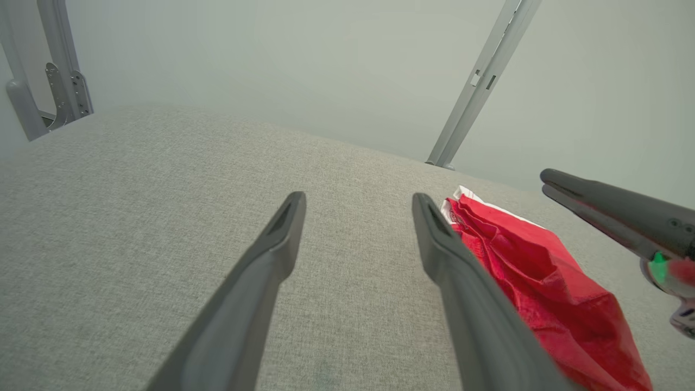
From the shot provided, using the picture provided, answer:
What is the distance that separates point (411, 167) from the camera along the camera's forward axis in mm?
428

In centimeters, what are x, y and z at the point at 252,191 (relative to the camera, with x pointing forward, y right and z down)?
(27.4, -9.8, 0.6)

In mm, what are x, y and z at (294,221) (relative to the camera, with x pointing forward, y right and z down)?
(89, -18, 12)

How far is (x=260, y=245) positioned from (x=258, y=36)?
667 mm

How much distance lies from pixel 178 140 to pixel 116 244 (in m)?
0.162

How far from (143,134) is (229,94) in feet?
1.370

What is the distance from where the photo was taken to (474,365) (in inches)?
2.27

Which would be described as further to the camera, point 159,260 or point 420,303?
point 420,303

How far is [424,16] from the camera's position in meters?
0.570

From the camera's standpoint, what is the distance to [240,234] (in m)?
0.227

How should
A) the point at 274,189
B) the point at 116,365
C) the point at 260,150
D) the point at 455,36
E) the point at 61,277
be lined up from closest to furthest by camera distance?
the point at 116,365, the point at 61,277, the point at 274,189, the point at 260,150, the point at 455,36

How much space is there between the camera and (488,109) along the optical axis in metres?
0.689

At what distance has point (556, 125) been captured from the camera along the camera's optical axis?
2.293ft

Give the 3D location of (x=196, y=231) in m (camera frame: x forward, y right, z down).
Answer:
(0.220, -0.127, 0.038)

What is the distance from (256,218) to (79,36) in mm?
797

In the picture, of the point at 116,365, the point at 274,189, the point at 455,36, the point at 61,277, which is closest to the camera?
the point at 116,365

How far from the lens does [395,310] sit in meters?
0.208

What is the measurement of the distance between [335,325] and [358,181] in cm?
18.6

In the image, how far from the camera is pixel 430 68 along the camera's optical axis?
2.067 ft

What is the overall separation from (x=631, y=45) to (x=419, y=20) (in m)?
0.509

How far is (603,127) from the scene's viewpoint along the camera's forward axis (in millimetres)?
693

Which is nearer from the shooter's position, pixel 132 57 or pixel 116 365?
pixel 116 365

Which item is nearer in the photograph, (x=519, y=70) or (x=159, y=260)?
(x=159, y=260)
